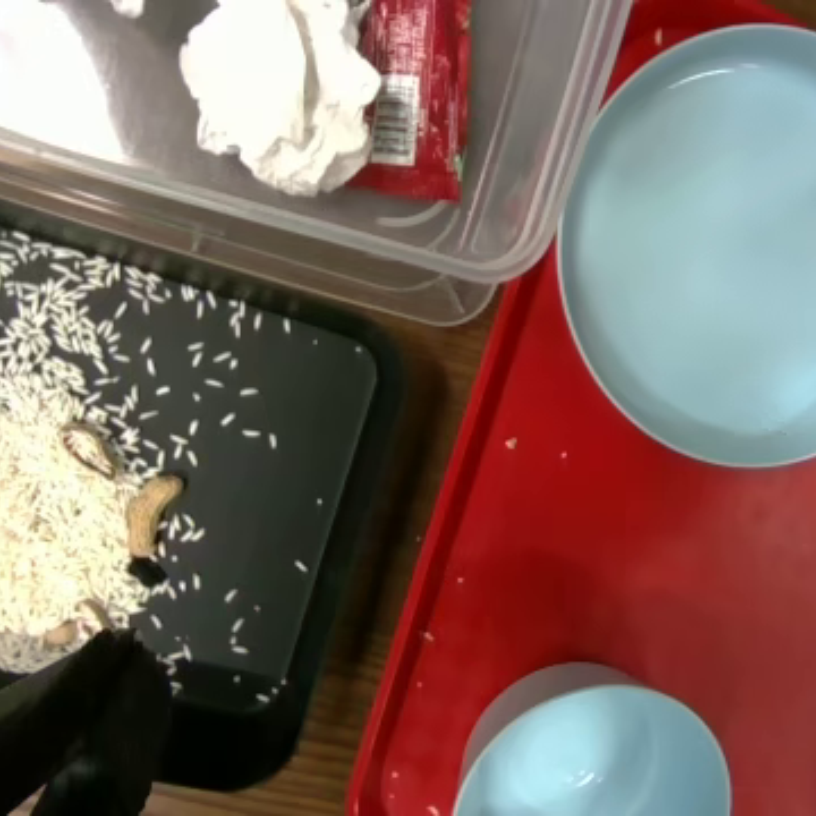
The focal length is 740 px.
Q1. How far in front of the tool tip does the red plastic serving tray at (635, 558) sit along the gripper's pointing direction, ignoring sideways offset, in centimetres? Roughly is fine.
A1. About 20 centimetres

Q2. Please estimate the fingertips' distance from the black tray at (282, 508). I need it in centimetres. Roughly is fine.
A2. About 23 centimetres

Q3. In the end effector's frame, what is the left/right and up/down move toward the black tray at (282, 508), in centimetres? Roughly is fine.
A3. Left by 10 centimetres and down by 10 centimetres

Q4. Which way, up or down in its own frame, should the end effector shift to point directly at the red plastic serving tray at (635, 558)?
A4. Down

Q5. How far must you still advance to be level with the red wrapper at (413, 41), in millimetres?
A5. About 237 millimetres

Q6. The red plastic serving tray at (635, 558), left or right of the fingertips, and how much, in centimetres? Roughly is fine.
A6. Right by 5 centimetres

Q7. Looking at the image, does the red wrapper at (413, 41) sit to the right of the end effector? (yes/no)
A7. No

